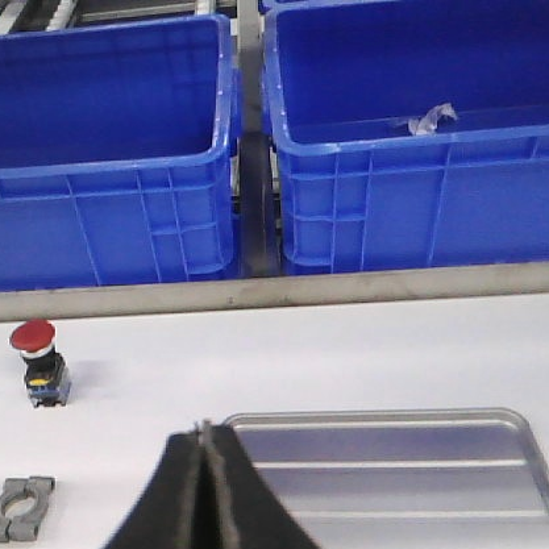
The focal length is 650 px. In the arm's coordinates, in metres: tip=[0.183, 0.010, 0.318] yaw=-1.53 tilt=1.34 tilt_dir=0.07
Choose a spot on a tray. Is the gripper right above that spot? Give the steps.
Tray: pixel (406, 494)
Spot straight below the gripper: below the picture
Error right in the picture ≈ 0.106 m
Error up in the picture ≈ 0.229 m
Picture right, in the arm's axes = (cos(yaw), sin(yaw)) = (cos(-1.53), sin(-1.53)) = (0.041, -0.999)
Picture up, in the arm's axes = (-sin(yaw), cos(yaw)) = (0.999, 0.041)
Move = error right × picture right + error up × picture up = 0.106 × (0.041, -0.999) + 0.229 × (0.999, 0.041) = (0.233, -0.097) m
New position = tip + move = (0.183, 0.010) + (0.233, -0.097) = (0.416, -0.087) m
Distance to move = √(0.233² + (-0.097)²) = 0.252 m
Lined up (within 0.02 m)? 0.252 ≥ 0.02, so no
